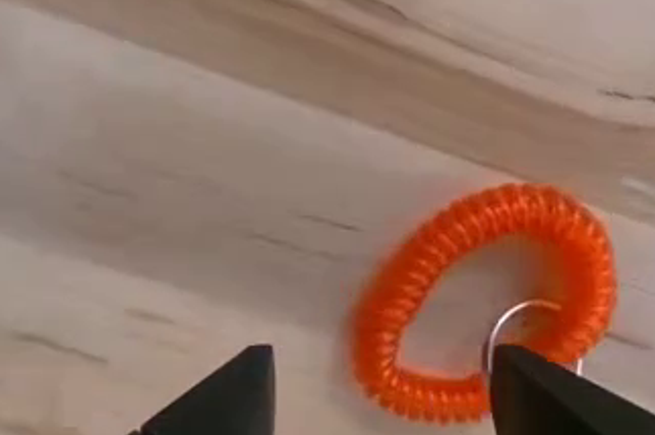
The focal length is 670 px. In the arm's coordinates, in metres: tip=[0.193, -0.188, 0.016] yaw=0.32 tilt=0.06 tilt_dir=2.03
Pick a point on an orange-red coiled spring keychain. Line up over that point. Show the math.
Orange-red coiled spring keychain: pixel (487, 303)
Going straight down, the gripper lands at: (380, 310)
Gap right in the image ~ 0.022 m
Gap up in the image ~ 0.000 m
Image right, in the arm's axes = (cos(yaw), sin(yaw)) = (cos(0.32), sin(0.32)) = (0.949, 0.315)
Image up, in the arm's axes = (-sin(yaw), cos(yaw)) = (-0.315, 0.949)
Move = gap right * image right + gap up * image up = 0.022 * (0.949, 0.315) + 0.000 * (-0.315, 0.949) = (0.021, 0.007) m
New position = tip + move = (0.193, -0.188) + (0.021, 0.007) = (0.214, -0.181) m
Length of the move = sqrt(0.021**2 + 0.007**2) = 0.022 m
Lined up before moving (within 0.02 m)? 0.022 >= 0.02, so no
